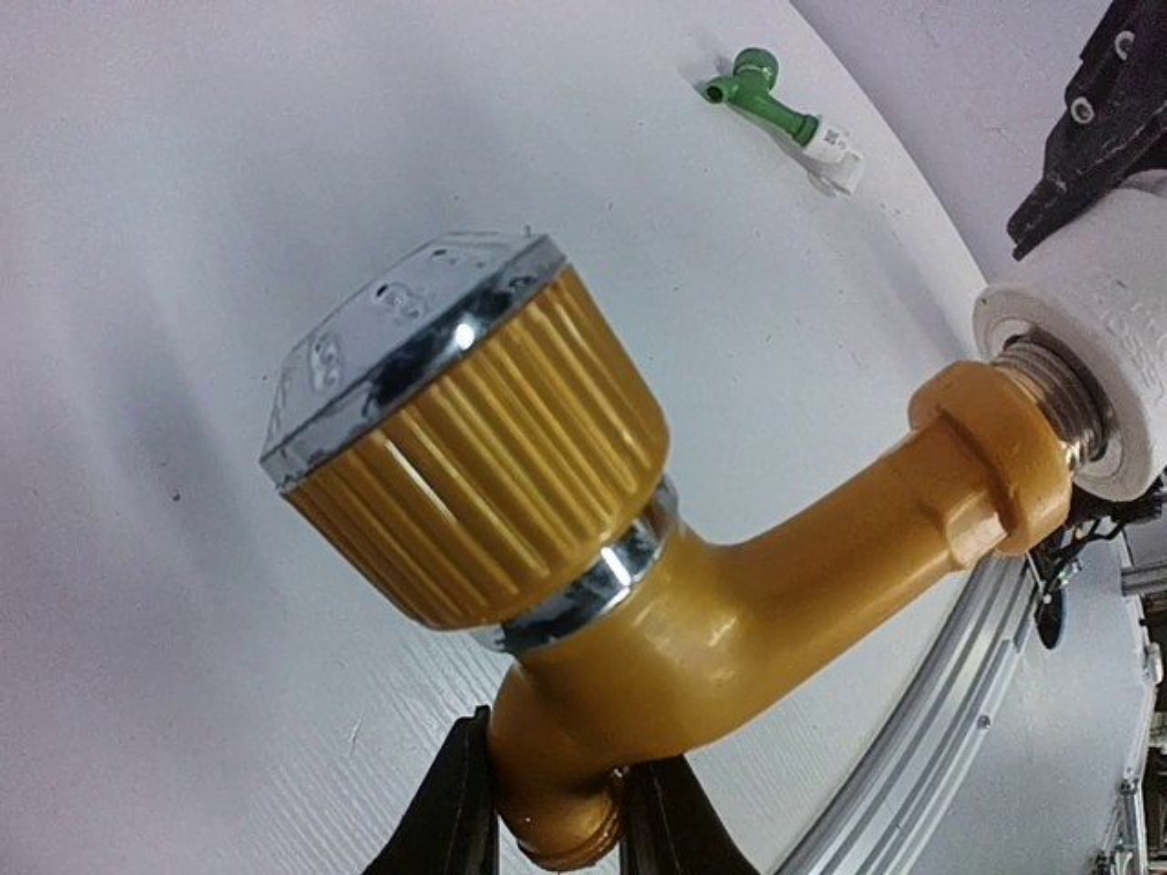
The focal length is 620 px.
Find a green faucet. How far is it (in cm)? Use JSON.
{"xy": [748, 90], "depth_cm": 43.5}
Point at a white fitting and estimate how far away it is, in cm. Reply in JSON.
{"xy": [1091, 287], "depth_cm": 5.8}
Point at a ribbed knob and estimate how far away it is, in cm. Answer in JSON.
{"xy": [484, 493], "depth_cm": 5.5}
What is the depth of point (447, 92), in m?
0.327
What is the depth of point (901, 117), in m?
0.604
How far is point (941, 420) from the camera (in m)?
0.069
